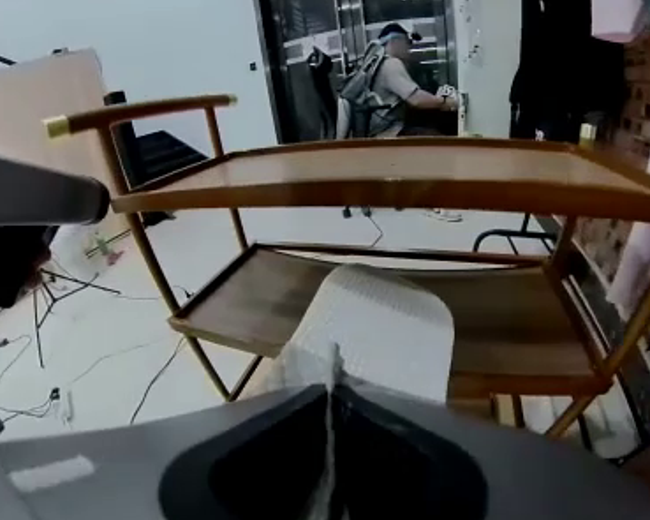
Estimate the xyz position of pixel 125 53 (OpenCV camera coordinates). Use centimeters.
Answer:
(-279.1, -284.2, 265.1)

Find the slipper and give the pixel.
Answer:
(369, 326)

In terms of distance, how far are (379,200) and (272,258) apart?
1.472 ft

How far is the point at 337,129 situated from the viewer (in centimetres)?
170.0

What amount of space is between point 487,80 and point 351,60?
162.4 centimetres

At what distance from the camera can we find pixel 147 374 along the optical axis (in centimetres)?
100.0

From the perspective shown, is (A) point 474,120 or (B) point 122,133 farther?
(B) point 122,133

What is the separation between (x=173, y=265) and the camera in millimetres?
1712

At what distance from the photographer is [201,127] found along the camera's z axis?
3100 millimetres

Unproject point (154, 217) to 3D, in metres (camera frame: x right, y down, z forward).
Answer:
(-1.765, -0.432, 2.487)

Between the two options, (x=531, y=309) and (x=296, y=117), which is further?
(x=296, y=117)

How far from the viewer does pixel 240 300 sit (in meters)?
0.48

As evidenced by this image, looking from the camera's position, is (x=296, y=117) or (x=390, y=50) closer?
(x=390, y=50)

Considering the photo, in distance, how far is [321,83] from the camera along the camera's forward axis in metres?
1.64

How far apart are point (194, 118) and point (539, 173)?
150.97 inches

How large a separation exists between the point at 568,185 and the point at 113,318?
189.7 cm

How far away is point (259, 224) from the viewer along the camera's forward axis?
6.682 feet

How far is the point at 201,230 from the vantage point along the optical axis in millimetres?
2155
